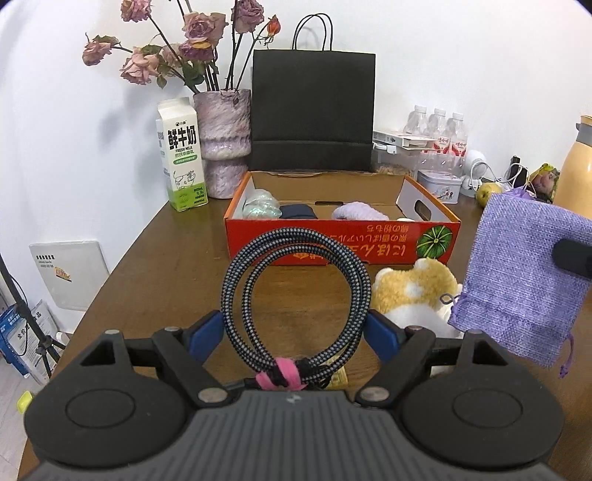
- Depth check: is the spot at pixel 439,128 in front of the spot at pixel 154,255 from the camera's point of view?
- No
- What's the range from the camera to the spot at pixel 490,315? Use cm. Roughly is fine. Reply in plain English.
- It's about 15 cm away.
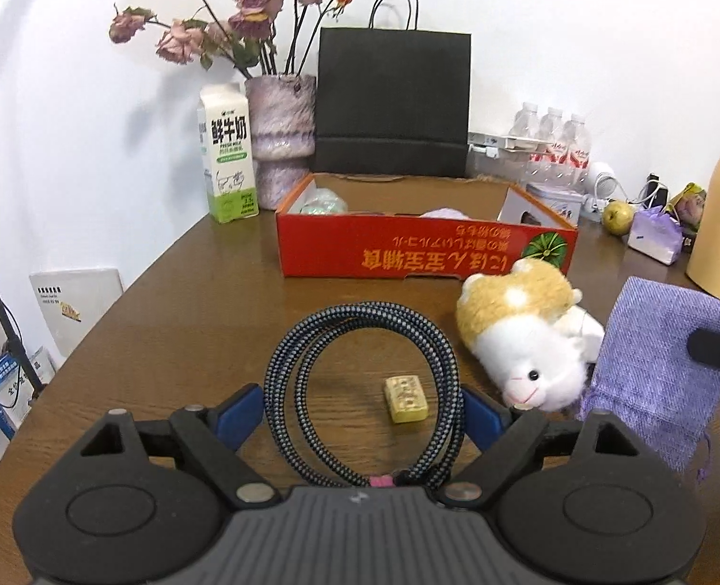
- Depth check: is the spot at pixel 180,572 in front of the spot at pixel 364,346 from the camera's point of view?
- Yes
- What's the range from the camera to the spot at pixel 223,186? Use cm. Roughly is fine. Reply in plain English.
- It's about 53 cm away.
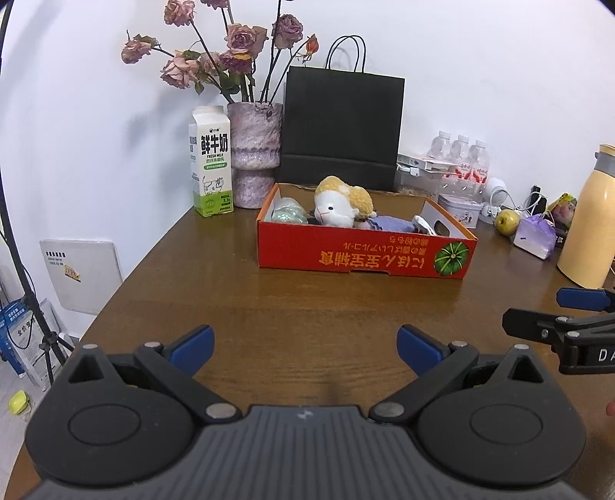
- Depth check: is the spot at pixel 198,145 in front of the spot at pixel 418,139 from the camera's point of view?
- Yes
- What's the range from the camera to the spot at pixel 286,56? Use cm. Roughly is fine. Reply in plain English.
- It's about 58 cm away.
